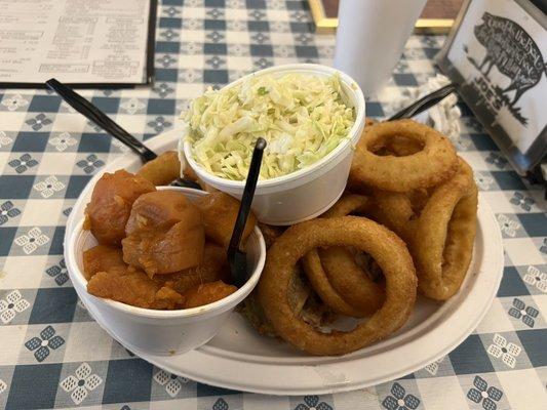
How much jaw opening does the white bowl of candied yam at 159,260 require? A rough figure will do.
Approx. 99 millimeters
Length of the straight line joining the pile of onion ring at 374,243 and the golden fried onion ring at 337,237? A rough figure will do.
Approx. 23 millimeters
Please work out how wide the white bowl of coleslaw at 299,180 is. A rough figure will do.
Approx. 97 millimeters
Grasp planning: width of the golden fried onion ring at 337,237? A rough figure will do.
Approx. 96 millimeters
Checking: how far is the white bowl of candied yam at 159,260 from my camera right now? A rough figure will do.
Approx. 357 millimeters
